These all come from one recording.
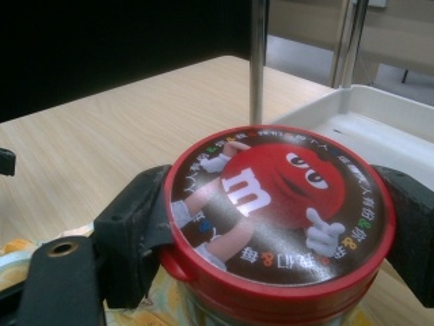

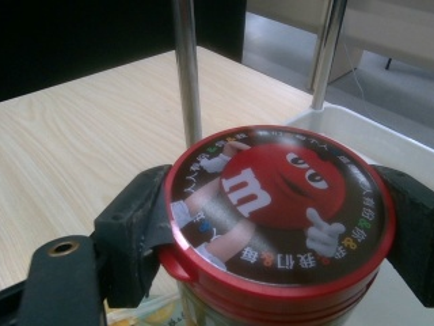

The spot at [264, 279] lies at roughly 6.3 centimetres from the camera.
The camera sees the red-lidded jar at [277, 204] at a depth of 7.7 centimetres.
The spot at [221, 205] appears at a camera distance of 7.7 centimetres.
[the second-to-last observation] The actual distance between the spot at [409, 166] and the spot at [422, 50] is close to 148.7 centimetres.
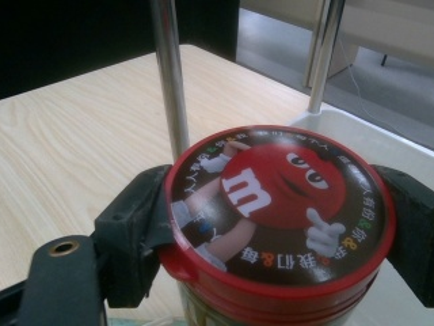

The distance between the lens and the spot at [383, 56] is 215.7 centimetres.
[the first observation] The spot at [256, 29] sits 23.3 centimetres from the camera.
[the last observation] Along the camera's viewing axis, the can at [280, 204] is 7.6 centimetres out.
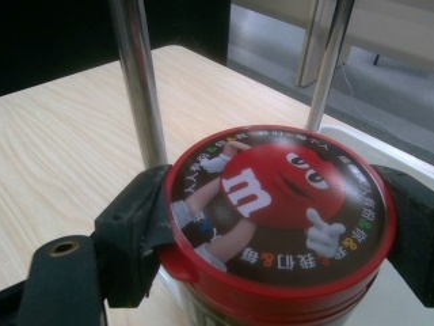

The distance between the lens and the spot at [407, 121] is 153.6 centimetres.
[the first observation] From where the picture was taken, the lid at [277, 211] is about 7.6 centimetres away.
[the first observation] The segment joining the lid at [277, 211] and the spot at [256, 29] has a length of 19.8 centimetres.
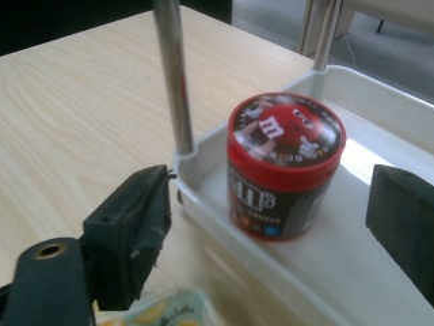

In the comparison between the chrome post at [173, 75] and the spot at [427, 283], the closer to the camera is the spot at [427, 283].
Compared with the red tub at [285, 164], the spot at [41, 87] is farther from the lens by 24.2 centimetres.
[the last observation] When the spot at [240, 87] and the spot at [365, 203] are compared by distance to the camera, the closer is the spot at [365, 203].
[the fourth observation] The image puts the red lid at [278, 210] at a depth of 7.5 centimetres.
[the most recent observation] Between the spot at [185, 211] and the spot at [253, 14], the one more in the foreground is the spot at [185, 211].
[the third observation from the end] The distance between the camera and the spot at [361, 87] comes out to 179.9 centimetres.
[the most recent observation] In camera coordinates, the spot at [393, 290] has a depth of 18.4 centimetres.
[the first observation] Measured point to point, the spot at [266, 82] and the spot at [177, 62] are 42.3 centimetres apart.
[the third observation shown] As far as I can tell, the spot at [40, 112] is 43.2 centimetres from the camera.
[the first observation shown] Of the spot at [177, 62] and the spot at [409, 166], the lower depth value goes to the spot at [409, 166].
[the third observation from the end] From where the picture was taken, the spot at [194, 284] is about 7.0 centimetres away.
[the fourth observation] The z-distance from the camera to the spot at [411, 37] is 129.2 centimetres.
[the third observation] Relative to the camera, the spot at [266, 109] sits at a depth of 43.6 centimetres.
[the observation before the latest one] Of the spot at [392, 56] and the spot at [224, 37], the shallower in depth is the spot at [224, 37].
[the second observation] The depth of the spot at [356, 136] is 31.4 centimetres.
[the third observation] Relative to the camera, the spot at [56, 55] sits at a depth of 69.7 centimetres.
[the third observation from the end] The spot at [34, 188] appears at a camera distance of 32.6 centimetres.
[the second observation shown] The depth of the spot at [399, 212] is 7.7 centimetres.
